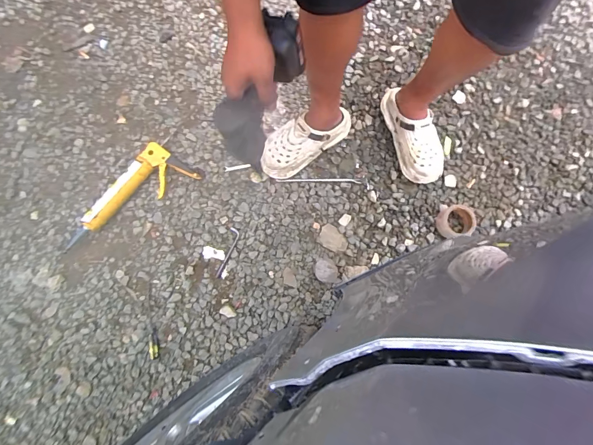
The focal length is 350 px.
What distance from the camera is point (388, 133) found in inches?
41.69

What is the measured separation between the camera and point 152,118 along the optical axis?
1.042 meters

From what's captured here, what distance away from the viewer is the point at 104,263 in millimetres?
936

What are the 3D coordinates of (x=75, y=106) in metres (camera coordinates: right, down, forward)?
(-0.645, -0.339, 1.020)

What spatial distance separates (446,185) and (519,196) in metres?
0.224

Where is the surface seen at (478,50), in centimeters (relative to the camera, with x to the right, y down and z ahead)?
(36.4, -34.4, 69.6)

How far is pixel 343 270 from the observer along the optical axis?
97.3 centimetres

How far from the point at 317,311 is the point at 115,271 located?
0.551m

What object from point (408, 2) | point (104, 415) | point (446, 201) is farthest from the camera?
point (408, 2)

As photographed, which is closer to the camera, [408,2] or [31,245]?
[31,245]

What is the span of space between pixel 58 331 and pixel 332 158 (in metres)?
0.864

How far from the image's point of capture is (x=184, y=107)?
105.3 cm

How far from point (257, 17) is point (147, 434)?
0.823 metres

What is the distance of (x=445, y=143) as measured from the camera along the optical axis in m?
1.057

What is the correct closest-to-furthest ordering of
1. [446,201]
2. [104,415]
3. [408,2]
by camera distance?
[104,415] < [446,201] < [408,2]

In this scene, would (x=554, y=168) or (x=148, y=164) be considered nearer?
(x=148, y=164)

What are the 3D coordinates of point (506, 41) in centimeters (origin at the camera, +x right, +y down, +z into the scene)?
(34.8, -30.1, 57.8)

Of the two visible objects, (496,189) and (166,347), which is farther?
(496,189)

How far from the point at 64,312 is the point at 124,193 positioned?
0.339 meters

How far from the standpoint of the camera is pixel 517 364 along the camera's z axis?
201 millimetres

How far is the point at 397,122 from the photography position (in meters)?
1.007

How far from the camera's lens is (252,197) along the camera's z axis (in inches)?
39.49
